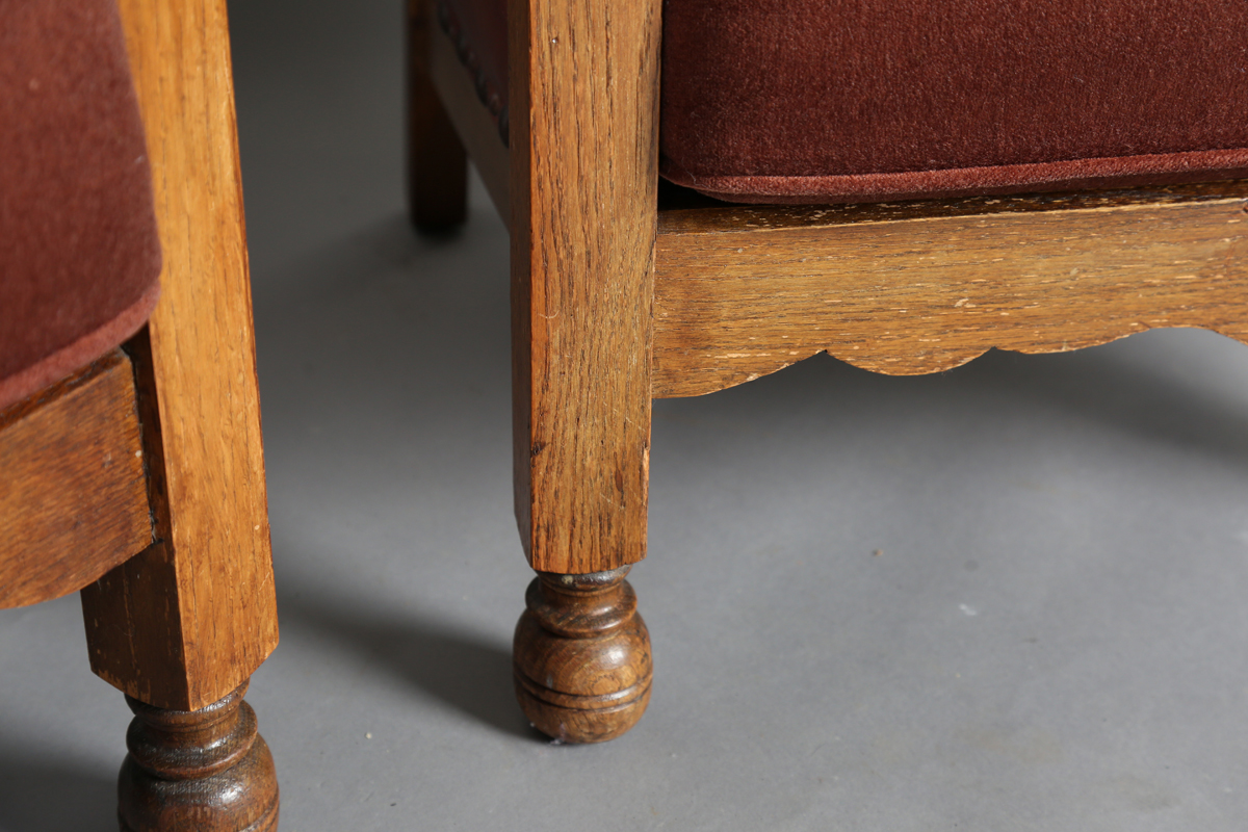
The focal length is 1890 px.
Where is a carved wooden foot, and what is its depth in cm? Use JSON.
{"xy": [581, 656], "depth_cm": 71.1}
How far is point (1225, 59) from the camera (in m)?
0.66
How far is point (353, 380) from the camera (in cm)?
98.1
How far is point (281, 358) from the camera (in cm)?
100.1
